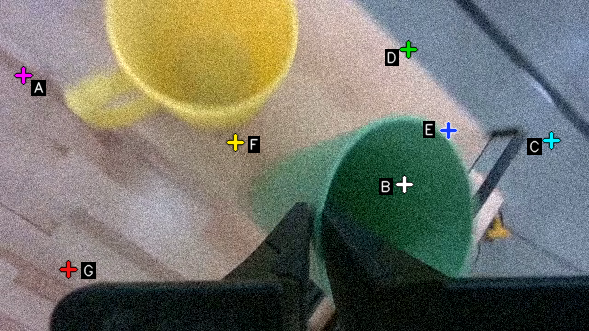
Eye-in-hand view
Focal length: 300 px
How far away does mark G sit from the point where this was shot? It's about 33 centimetres away.
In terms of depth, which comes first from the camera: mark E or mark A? Mark E is in front.
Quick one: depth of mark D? 138 centimetres, roughly.
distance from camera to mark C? About 160 centimetres from the camera.
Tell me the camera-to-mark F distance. The depth is 23 centimetres.
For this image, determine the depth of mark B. Depth: 16 centimetres.
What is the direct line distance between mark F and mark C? That's roughly 200 centimetres.
